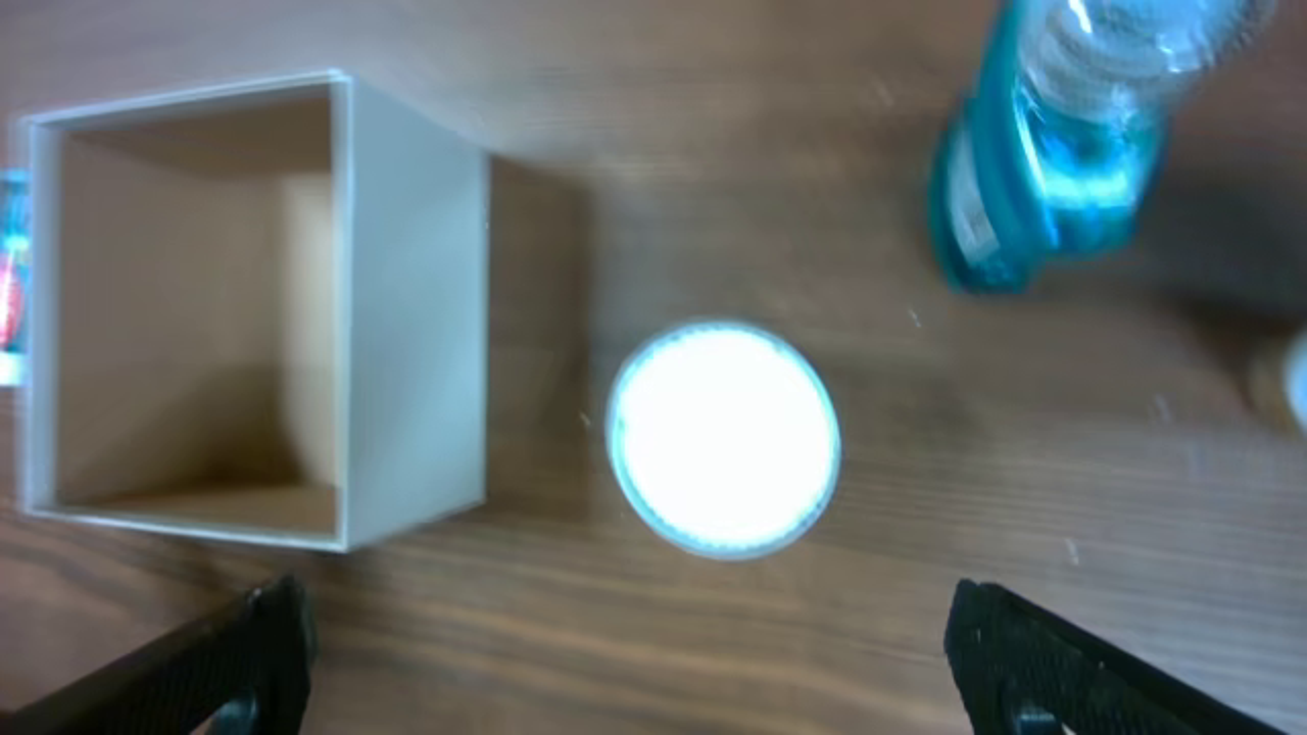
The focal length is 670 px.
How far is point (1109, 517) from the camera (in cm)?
26.6
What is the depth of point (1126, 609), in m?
0.264
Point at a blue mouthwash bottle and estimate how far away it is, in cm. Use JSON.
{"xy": [1050, 150], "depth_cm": 16.7}
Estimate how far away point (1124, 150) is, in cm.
16.1
